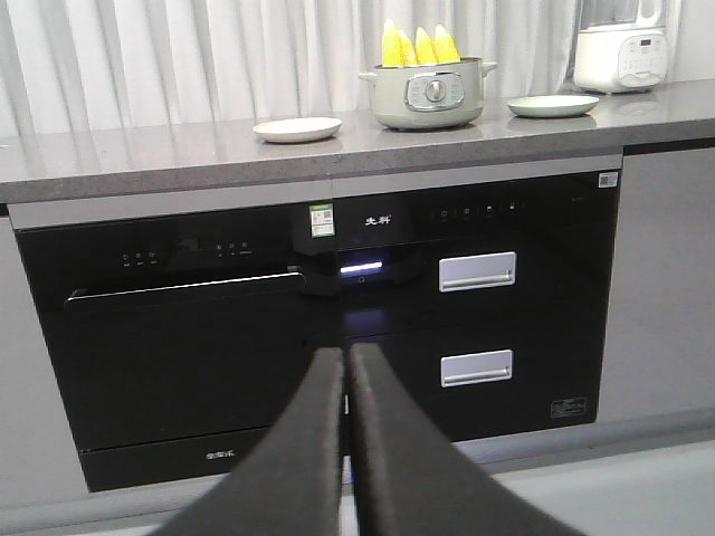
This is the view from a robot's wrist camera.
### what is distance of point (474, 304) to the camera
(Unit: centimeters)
About 120.1cm

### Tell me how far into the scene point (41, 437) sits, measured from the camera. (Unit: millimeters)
About 1176mm

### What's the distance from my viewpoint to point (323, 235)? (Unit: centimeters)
About 110.4cm

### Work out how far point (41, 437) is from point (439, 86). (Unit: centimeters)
About 108.9cm

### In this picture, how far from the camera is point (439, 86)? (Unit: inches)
About 44.0in

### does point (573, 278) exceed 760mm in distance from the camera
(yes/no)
Yes

